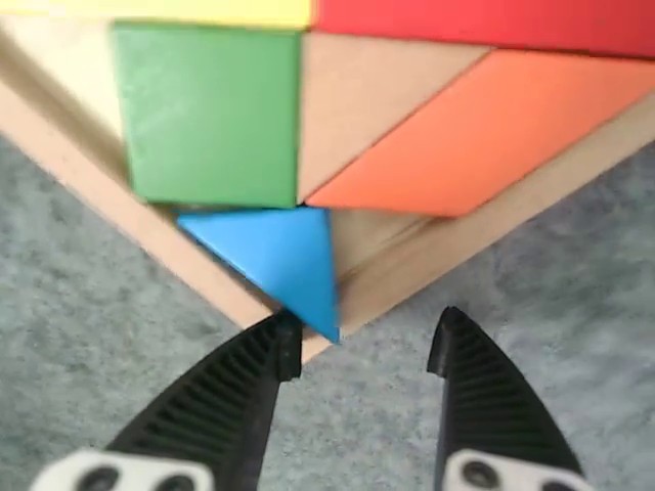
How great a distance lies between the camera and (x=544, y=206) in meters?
0.108

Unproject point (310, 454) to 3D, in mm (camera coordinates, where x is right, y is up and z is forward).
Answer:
(-9, -69, 153)

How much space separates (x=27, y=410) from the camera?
0.477 ft

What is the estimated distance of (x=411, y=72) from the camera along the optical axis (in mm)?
96

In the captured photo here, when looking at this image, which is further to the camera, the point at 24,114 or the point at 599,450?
the point at 599,450

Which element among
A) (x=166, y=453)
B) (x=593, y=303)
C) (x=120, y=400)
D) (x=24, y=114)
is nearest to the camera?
(x=166, y=453)

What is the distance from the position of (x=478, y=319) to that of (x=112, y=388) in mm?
110

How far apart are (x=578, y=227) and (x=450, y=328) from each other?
0.039 meters

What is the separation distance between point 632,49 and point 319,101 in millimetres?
64

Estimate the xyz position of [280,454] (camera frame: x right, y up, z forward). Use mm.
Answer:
(-19, -69, 153)

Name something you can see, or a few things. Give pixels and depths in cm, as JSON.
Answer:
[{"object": "wooden tray", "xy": [103, 174], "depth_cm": 10.7}]

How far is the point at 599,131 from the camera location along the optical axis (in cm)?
10.0

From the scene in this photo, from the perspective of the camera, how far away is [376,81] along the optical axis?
97 millimetres

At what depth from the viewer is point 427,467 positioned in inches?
6.09

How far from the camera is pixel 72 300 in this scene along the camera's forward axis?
0.407ft

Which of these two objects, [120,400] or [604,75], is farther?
[120,400]

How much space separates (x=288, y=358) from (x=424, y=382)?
1.72 inches

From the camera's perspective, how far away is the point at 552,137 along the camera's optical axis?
101 millimetres
